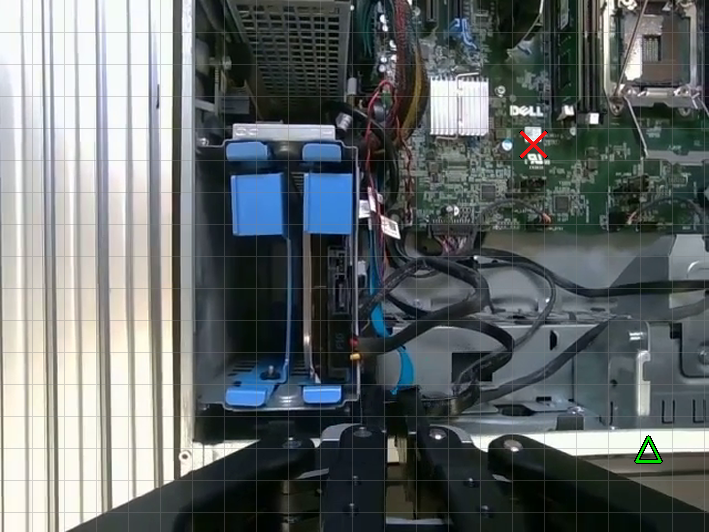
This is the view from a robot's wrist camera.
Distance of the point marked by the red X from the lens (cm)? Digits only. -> 33.6
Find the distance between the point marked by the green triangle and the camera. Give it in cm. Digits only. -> 18.5
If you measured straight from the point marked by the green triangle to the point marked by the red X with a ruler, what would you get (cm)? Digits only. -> 23.1
